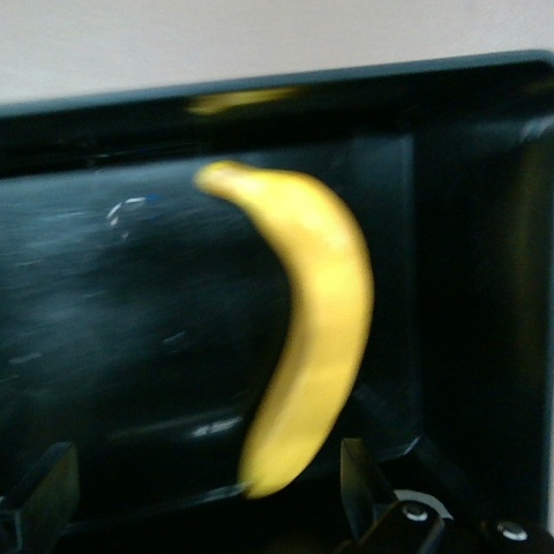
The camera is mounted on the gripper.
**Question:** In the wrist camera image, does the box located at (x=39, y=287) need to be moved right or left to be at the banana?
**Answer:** right

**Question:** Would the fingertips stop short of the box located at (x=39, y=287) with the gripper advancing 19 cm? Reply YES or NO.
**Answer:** NO

